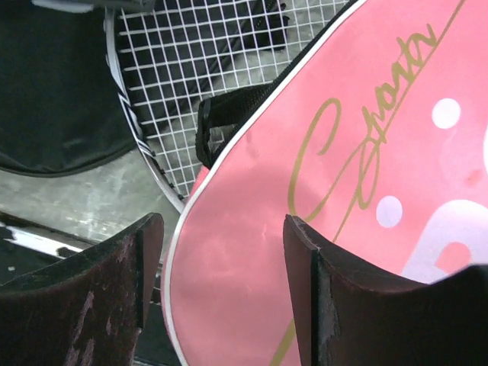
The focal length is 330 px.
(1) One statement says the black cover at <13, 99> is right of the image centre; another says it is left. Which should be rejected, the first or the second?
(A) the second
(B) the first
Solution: (B) the first
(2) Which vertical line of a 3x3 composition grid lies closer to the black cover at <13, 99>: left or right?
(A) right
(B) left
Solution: (B) left
